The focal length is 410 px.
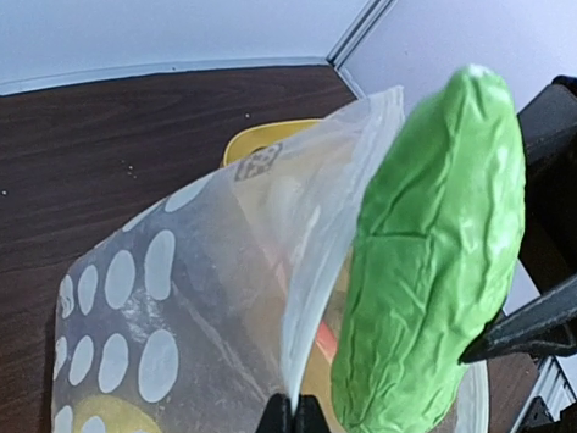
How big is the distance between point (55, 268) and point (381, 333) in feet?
1.11

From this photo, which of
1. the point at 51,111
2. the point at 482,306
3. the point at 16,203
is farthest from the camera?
the point at 51,111

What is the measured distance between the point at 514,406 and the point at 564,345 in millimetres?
549

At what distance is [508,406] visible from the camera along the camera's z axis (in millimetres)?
521

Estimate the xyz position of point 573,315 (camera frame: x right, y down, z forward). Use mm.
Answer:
(74, 26, 87)

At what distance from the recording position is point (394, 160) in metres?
0.08

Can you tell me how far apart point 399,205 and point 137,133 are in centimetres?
43.9

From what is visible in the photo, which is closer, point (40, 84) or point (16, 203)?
point (16, 203)

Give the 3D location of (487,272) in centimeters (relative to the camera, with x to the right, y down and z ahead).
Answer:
(4.1, 1.2, 7.8)

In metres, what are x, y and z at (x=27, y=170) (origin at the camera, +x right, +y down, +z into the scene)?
(-0.271, -0.046, 0.364)

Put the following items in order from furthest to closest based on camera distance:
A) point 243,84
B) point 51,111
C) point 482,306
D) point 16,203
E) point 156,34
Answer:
point 243,84
point 156,34
point 51,111
point 16,203
point 482,306

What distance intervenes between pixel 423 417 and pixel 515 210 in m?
0.07

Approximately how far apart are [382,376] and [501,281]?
0.04 metres

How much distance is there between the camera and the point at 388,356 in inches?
3.63

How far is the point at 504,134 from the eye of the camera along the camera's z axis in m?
0.07

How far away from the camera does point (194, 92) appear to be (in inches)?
21.34

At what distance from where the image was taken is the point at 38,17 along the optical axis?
366 mm

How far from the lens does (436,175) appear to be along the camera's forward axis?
74 mm

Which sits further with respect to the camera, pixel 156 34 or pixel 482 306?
pixel 156 34

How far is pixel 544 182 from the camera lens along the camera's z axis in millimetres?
133

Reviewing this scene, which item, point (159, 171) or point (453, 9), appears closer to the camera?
point (159, 171)

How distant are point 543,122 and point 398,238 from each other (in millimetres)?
72

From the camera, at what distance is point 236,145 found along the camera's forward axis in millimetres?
367
